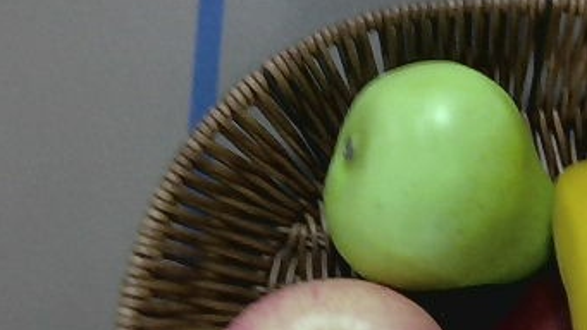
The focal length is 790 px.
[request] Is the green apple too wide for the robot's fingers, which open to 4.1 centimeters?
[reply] yes
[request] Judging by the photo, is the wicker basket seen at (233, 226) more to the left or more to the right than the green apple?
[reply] left
